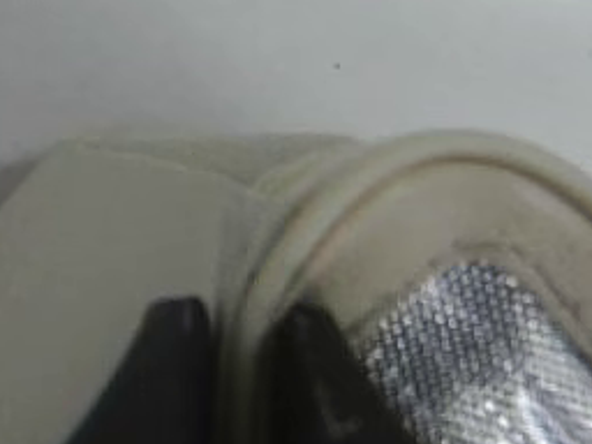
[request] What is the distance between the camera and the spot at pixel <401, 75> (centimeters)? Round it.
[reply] 30 cm.
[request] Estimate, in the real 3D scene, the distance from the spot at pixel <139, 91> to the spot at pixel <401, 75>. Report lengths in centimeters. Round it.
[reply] ~7 cm
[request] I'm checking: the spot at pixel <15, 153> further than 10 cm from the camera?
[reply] yes
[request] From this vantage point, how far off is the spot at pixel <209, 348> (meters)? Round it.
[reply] Somewhere near 0.11 m.
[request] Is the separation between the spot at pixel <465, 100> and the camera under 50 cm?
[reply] yes
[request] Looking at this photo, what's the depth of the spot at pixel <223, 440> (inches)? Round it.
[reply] I'd say 4 in.
